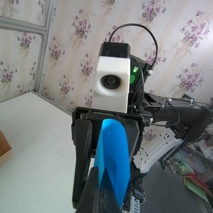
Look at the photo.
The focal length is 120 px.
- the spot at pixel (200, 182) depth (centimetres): 77.5
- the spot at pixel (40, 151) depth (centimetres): 51.8
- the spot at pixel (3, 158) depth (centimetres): 40.8
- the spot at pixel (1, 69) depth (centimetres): 59.0
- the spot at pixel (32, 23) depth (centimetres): 63.1
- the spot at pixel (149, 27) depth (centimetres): 62.8
